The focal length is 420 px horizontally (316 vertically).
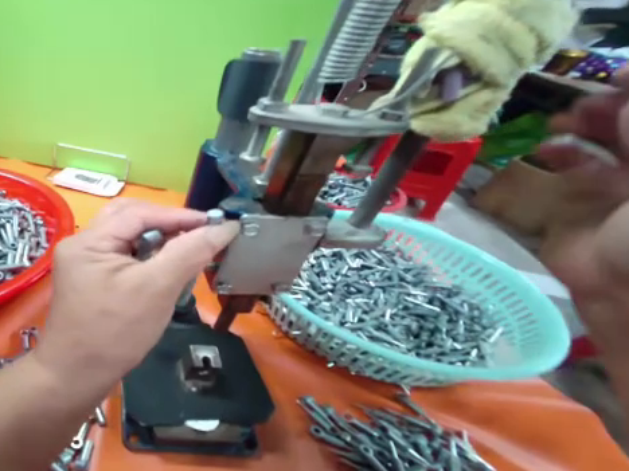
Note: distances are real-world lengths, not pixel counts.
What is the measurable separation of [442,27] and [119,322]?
0.759 ft

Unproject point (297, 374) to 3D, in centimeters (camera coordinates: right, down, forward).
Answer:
(-2.3, 19.0, 51.6)

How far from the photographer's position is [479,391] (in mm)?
591

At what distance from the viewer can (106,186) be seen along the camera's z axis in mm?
675

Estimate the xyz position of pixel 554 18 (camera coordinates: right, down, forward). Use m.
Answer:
(0.096, -0.127, 0.236)

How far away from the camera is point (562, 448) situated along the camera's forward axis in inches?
22.98

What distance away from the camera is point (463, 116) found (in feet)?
0.85

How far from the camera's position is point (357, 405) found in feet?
1.68

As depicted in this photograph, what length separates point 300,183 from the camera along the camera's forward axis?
0.813ft

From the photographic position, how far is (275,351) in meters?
0.53

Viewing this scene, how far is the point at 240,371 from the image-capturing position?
0.45 meters

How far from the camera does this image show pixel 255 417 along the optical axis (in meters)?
0.43

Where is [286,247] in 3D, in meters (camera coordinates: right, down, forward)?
(-0.016, 0.010, 0.283)
